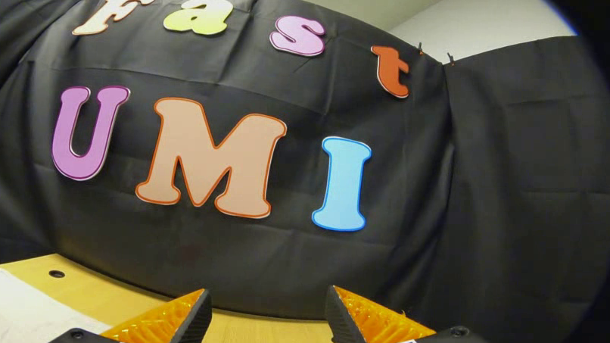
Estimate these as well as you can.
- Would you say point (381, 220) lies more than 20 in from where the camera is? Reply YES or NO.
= YES
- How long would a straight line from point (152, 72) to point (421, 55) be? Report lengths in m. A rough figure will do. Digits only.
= 1.07
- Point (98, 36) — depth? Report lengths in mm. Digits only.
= 415
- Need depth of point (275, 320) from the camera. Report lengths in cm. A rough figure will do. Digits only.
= 54
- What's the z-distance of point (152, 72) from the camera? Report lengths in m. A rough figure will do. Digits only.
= 0.48
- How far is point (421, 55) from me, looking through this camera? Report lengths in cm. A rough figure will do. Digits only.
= 90
